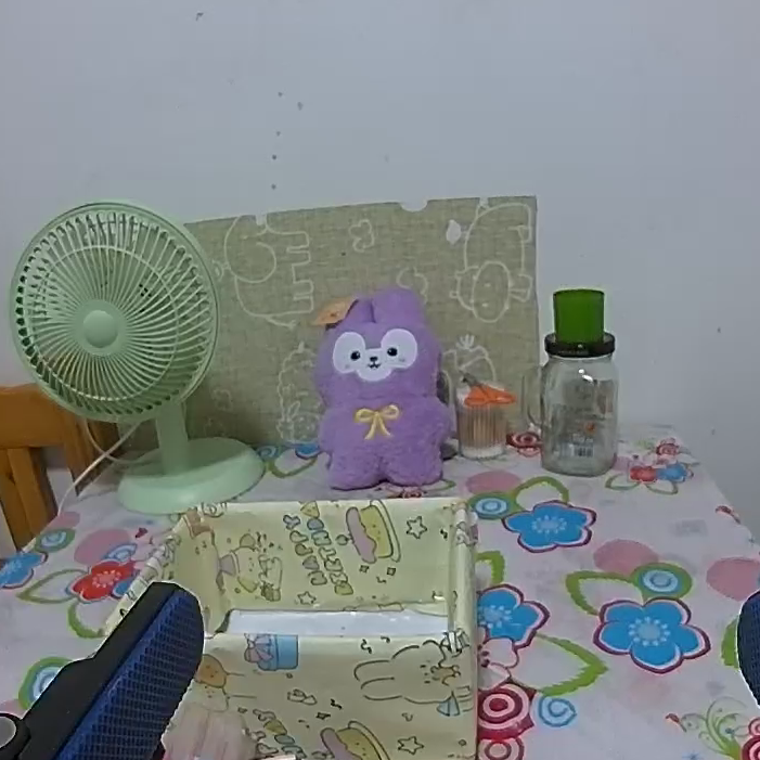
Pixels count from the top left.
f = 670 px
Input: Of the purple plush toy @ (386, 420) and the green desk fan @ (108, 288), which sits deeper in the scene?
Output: the purple plush toy
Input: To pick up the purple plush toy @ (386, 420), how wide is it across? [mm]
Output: roughly 123 millimeters
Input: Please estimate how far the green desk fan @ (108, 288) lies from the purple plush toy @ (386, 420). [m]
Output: roughly 0.302 meters
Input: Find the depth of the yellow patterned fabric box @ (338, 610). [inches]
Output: roughly 17.9 inches
